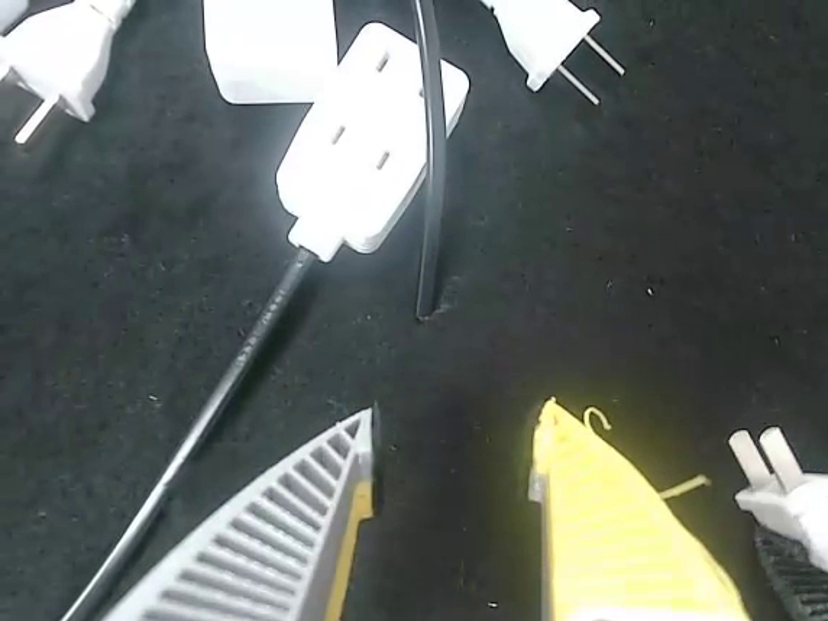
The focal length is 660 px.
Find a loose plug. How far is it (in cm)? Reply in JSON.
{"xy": [67, 51], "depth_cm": 15.1}
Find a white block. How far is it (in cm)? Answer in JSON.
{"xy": [268, 51], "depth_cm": 15.1}
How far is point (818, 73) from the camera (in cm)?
19.8
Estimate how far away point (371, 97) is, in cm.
15.1
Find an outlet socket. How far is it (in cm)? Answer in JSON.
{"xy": [349, 158], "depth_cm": 15.0}
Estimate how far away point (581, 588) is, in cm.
8.5
